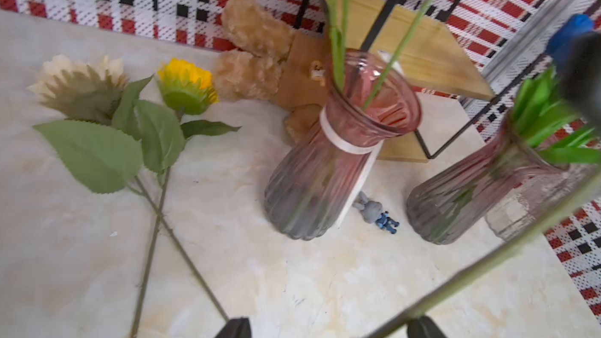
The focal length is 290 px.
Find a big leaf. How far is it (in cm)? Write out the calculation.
Pixel: (101, 156)
Endpoints: (69, 171), (104, 125)
Size in pixels = √((104 - 69)² + (171 - 125)²) = 58 px
True size ≈ 6.0 cm
Depth = focal length × true size / size in pixels = 290 × 6.0 / 58 = 30.0 cm
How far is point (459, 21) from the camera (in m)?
0.663
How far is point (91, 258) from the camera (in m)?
0.279
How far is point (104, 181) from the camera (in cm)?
31.2
